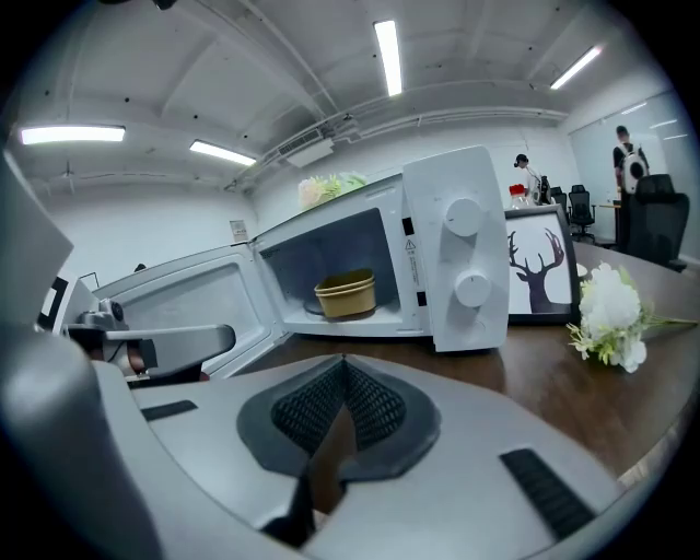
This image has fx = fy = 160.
### Which object lies further away from the lens, the spot at 221,339 or the spot at 338,205?
The spot at 338,205

### what is distance of the spot at 354,142 to the camera
2.91 m

### What's the camera depth reading for the spot at 284,214?
3.87 m

### How far from the camera would you say the spot at 273,172 is?
3.54 m

